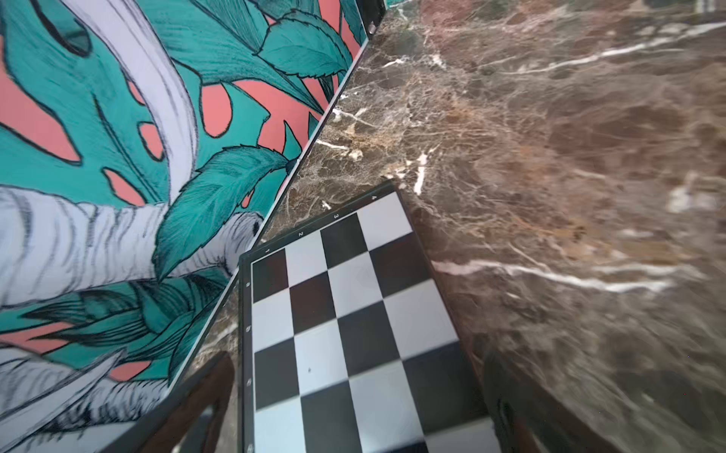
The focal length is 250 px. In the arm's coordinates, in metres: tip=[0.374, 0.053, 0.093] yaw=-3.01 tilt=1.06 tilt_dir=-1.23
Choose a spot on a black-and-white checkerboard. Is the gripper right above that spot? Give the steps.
Black-and-white checkerboard: pixel (338, 333)
Spot straight below the gripper: (390, 370)
Error right in the image ≈ -0.031 m
Error up in the image ≈ 0.019 m
Image right, in the arm's axes = (cos(yaw), sin(yaw)) = (cos(-3.01), sin(-3.01)) = (-0.991, -0.131)
Image up, in the arm's axes = (-sin(yaw), cos(yaw)) = (0.131, -0.991)
Move = error right * image right + error up * image up = -0.031 * (-0.991, -0.131) + 0.019 * (0.131, -0.991) = (0.033, -0.015) m
Target = tip + move = (0.374, 0.053) + (0.033, -0.015) = (0.407, 0.038) m
Length of the move = sqrt(0.033^2 + (-0.015)^2) = 0.036 m
Lined up (within 0.02 m)? 0.036 >= 0.02, so no
